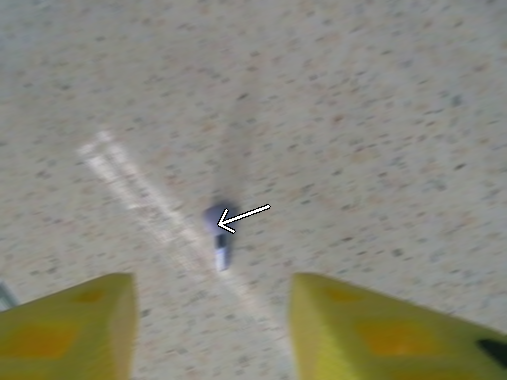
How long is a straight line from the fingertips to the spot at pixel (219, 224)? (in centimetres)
approx. 12.7 cm
